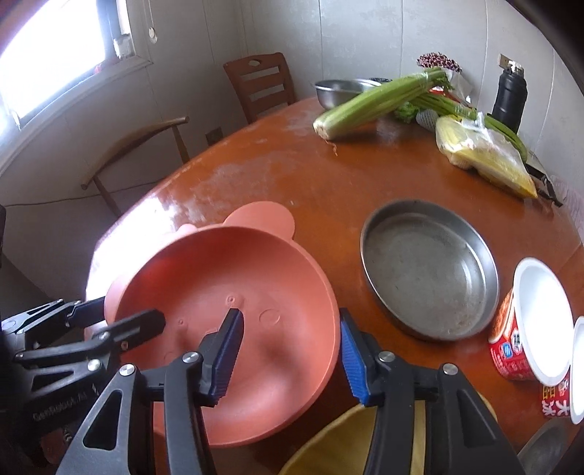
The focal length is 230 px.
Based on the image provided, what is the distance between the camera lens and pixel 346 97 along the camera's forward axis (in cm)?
34.6

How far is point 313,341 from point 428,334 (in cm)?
7.7

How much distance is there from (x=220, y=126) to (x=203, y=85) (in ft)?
0.90

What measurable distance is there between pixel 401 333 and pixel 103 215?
1006 millimetres

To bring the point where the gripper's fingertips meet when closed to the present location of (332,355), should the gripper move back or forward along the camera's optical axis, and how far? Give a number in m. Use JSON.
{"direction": "back", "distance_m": 0.031}

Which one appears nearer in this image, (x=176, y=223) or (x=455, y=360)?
(x=455, y=360)

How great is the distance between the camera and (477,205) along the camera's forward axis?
0.22 metres

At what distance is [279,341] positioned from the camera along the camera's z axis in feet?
0.41

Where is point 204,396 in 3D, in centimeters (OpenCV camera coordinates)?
(-2.8, 4.7, 6.1)

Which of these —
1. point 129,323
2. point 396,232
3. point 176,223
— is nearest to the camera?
point 129,323

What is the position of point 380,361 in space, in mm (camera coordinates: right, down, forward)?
(34, 40, 73)

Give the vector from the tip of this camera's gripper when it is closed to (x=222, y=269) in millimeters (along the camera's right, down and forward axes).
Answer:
(-47, -27, 18)

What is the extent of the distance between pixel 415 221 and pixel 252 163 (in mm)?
223

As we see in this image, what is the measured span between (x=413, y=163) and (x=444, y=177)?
5.1 centimetres

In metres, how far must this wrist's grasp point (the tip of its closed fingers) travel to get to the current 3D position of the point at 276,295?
0.02

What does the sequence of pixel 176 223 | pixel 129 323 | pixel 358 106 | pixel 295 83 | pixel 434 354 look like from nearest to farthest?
pixel 129 323 < pixel 434 354 < pixel 176 223 < pixel 358 106 < pixel 295 83

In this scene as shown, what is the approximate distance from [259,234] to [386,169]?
221mm

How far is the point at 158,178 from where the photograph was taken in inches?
33.57

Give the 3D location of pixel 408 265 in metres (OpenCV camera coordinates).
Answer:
(0.103, 0.008, 0.174)

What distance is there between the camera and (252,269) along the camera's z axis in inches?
5.65

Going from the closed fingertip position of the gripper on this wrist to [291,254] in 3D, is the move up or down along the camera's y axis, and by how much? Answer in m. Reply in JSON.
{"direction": "up", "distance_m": 0.037}

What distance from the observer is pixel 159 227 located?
0.763 feet

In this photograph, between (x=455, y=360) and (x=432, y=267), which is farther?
(x=432, y=267)

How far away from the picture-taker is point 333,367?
9.6cm

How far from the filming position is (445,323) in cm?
13.9

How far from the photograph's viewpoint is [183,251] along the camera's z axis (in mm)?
143

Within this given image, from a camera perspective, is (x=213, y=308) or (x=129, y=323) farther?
(x=213, y=308)
